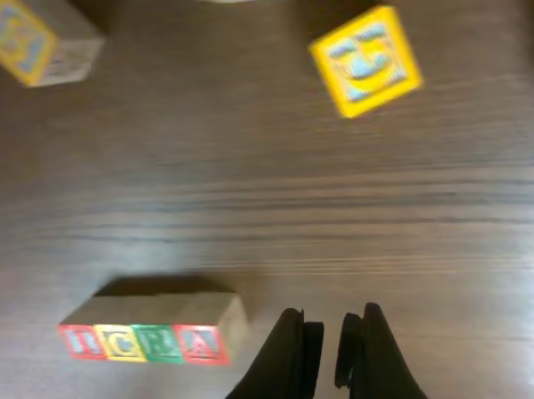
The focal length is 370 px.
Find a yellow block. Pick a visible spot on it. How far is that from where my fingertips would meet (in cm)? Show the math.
Where the fingertips would meet: at (305, 328), depth ≈ 9.5 cm
Yellow block: at (361, 53), depth ≈ 13.4 cm
Forward = object depth − fingertip depth = 13.4 − 9.5 = 3.9 cm
Right of the fingertips ≈ 2.0 cm
Down from the fingertips ≈ -8.6 cm
Straight-line distance = √(forward² + right² + down²) = √(3.9² + 2.0² + (-8.6)²) = 9.7 cm
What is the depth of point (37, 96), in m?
0.211
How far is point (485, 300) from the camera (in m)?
0.195
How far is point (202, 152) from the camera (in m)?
0.201
